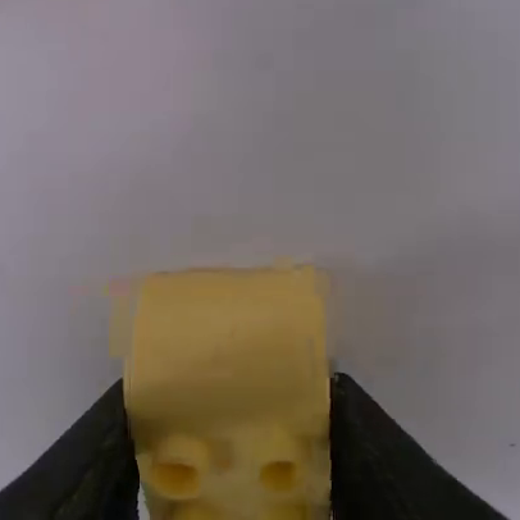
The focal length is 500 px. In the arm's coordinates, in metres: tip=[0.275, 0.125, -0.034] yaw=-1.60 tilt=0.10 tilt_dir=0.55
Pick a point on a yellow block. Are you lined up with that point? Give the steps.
Yellow block: pixel (229, 349)
Going straight down, the gripper lands at: (237, 404)
Offset right in the image ≈ -0.001 m
Offset up in the image ≈ 0.022 m
Image right, in the arm's axes = (cos(yaw), sin(yaw)) = (cos(-1.60), sin(-1.60)) = (-0.029, -1.000)
Image up, in the arm's axes = (-sin(yaw), cos(yaw)) = (1.000, -0.029)
Move = offset right · image right + offset up · image up = -0.001 · (-0.029, -1.000) + 0.022 · (1.000, -0.029) = (0.022, 0.000) m
Goal = tip + move = (0.275, 0.125) + (0.022, 0.000) = (0.297, 0.125) m
Length of the move = √(0.022² + 0.000²) = 0.022 m
Lined up (within 0.02 m)? 0.022 ≥ 0.02, so no
